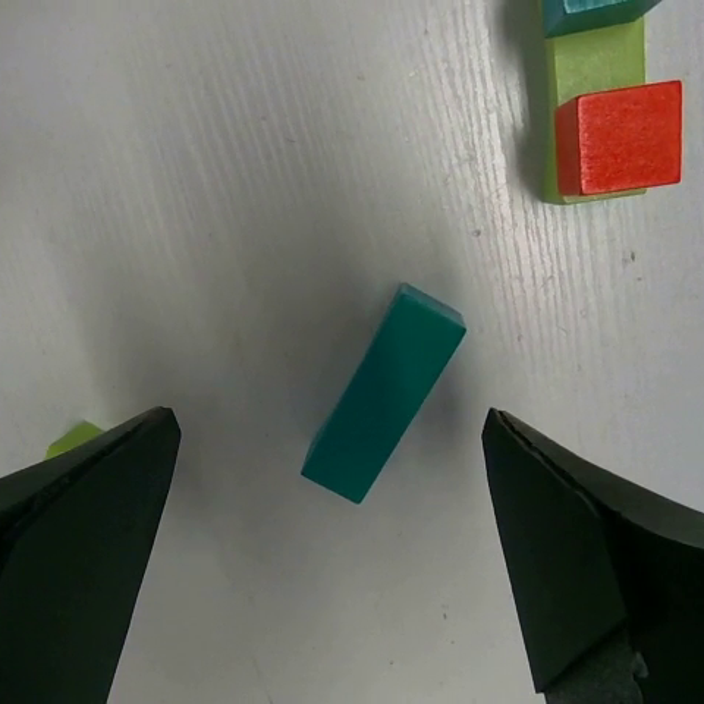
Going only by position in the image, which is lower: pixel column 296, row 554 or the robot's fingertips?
Pixel column 296, row 554 is lower in the image.
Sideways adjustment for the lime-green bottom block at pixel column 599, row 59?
7.4 cm to the right, more or less.
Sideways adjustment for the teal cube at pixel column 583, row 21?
6.4 cm to the right, more or less.
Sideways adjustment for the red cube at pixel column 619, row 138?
7.2 cm to the right, more or less.
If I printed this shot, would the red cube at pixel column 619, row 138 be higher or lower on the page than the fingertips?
The red cube at pixel column 619, row 138 is higher in the shot.
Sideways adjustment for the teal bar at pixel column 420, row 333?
2.8 cm to the right, more or less.
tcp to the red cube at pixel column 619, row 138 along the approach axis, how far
Approximately 5.1 cm.
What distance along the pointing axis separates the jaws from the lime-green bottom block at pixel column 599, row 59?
8.3 cm more.
